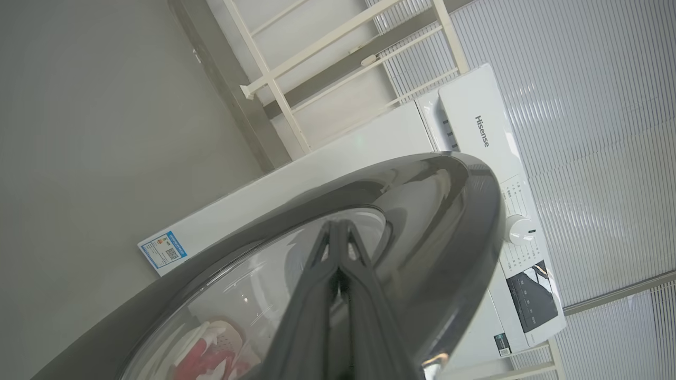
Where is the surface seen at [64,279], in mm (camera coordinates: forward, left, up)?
(454, 521, -148)

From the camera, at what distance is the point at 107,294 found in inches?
20.30

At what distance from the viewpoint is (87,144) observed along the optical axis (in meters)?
0.569

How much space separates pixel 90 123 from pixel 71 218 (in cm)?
24.8

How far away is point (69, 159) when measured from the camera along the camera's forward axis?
0.524 meters

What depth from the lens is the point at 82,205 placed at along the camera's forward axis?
0.524 metres

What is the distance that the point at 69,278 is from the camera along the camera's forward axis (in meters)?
0.463

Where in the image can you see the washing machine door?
(454, 222)

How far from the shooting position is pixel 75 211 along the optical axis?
509mm

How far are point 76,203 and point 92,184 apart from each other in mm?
60

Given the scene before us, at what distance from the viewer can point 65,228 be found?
0.482 meters

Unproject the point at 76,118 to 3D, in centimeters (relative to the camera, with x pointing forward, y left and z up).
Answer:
(55.6, 60.6, 19.3)

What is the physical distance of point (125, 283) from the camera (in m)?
0.539
